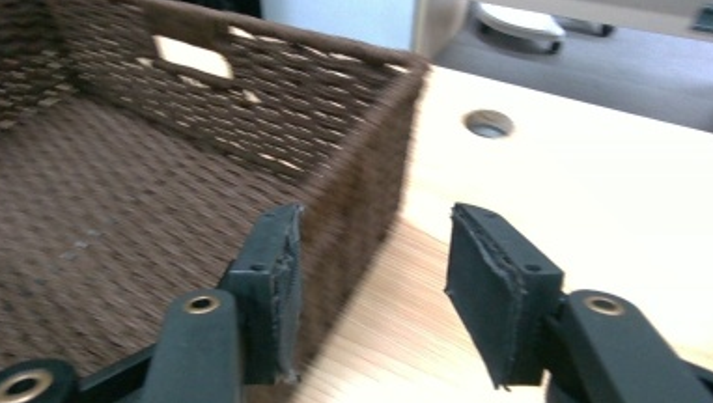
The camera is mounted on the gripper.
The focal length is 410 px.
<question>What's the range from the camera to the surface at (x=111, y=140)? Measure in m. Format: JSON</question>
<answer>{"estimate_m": 0.351}</answer>
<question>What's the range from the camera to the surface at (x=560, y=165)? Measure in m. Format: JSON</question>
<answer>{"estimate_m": 0.351}</answer>
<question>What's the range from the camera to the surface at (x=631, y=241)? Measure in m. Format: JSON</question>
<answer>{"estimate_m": 0.292}</answer>
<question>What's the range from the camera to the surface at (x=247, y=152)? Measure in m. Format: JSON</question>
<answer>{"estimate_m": 0.329}</answer>
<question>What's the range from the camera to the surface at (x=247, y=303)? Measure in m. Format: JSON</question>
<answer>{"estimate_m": 0.072}</answer>
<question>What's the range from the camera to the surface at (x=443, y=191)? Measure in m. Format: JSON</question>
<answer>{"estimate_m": 0.326}</answer>
